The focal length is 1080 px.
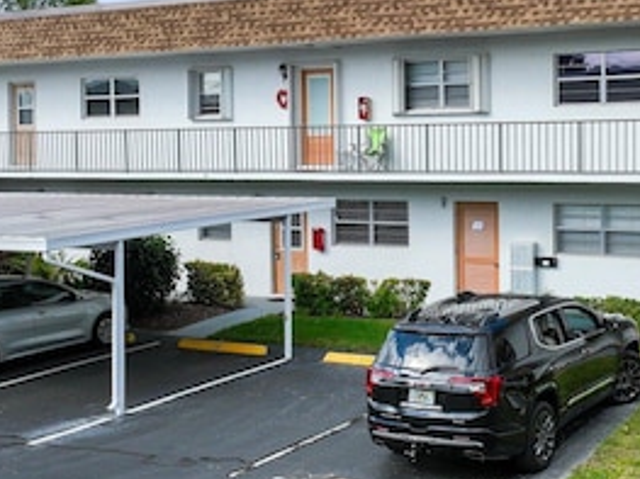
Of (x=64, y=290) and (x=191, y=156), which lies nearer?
(x=64, y=290)

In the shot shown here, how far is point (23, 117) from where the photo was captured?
27667 millimetres

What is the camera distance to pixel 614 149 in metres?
19.3

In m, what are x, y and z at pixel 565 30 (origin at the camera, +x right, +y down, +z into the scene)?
(4.52, -3.86, 19.33)

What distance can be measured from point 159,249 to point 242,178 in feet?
7.65

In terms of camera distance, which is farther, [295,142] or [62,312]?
[295,142]

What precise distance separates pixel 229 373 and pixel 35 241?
443 cm

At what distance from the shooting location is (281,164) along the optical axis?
76.4ft

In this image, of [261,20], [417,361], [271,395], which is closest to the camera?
[417,361]

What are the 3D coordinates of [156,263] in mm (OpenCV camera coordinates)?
(-3195, 466, 21988)

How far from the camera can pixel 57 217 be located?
16.3 metres

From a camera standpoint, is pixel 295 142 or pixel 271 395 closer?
pixel 271 395

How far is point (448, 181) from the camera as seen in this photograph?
66.8ft

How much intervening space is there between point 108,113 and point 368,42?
7479mm

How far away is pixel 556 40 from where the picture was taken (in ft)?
65.9

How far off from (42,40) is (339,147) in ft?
26.6

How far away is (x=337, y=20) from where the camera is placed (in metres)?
21.8

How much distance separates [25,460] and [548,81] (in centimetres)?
1209

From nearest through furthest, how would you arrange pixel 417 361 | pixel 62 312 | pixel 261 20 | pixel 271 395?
pixel 417 361 → pixel 271 395 → pixel 62 312 → pixel 261 20

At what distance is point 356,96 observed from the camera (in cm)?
2257

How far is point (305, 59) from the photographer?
76.0 ft

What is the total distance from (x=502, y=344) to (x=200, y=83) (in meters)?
15.1

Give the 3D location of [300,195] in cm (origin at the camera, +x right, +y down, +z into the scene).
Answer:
(-39, -96, 2348)
